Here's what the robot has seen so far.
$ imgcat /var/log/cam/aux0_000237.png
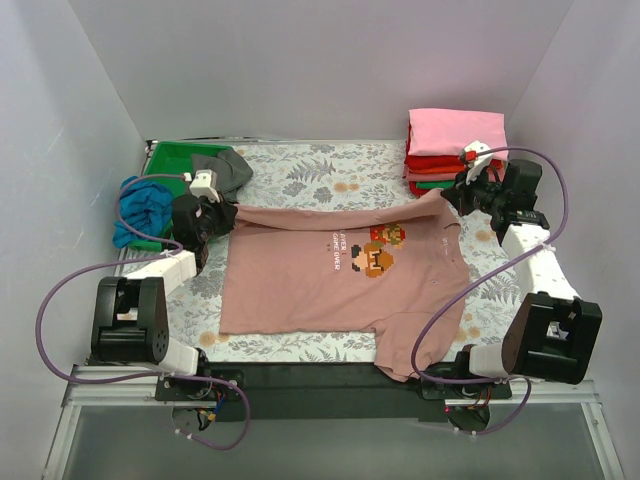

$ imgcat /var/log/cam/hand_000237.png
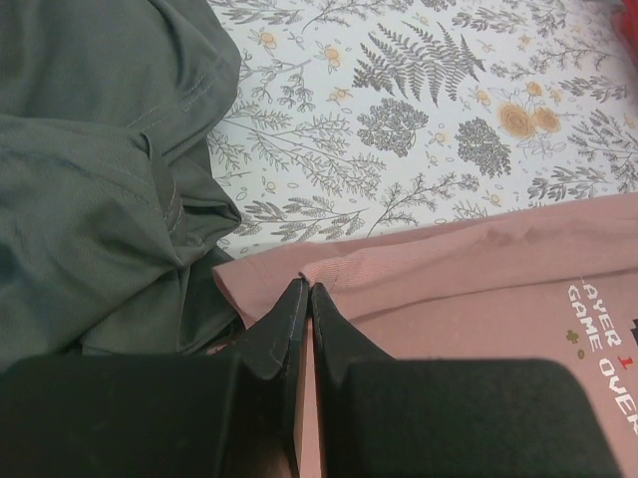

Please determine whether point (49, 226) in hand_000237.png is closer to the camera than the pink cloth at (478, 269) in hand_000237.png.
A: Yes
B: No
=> A
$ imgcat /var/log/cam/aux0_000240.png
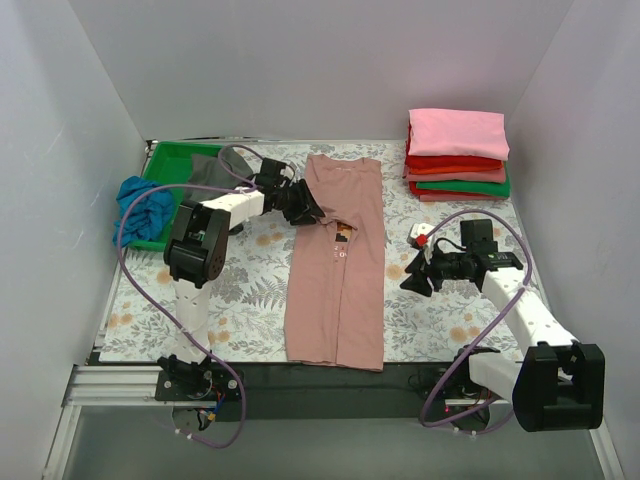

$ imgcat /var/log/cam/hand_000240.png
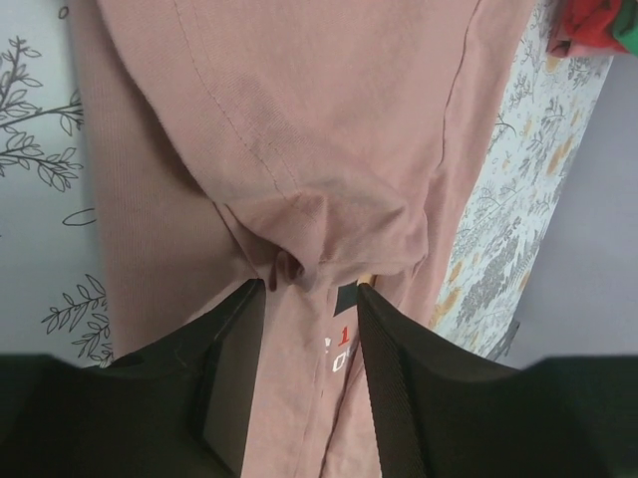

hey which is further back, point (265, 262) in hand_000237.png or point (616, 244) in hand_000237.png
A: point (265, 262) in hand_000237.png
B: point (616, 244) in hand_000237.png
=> B
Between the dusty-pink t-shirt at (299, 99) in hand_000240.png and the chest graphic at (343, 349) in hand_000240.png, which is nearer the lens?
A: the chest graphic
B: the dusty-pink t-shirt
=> B
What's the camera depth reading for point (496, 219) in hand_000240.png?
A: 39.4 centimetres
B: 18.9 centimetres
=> A
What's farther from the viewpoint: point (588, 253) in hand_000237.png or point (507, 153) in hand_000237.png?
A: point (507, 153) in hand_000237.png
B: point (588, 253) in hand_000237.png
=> A
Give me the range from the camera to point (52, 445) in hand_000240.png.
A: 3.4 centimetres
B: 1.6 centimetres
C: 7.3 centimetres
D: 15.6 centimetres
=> A
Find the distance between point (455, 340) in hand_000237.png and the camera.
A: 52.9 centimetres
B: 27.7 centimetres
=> B
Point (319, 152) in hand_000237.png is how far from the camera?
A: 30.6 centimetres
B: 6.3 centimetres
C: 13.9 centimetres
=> A
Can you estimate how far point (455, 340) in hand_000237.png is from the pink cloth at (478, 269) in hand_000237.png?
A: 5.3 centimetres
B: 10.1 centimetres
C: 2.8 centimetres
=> A
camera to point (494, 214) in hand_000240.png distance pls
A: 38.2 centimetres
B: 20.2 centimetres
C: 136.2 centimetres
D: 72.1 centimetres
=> A
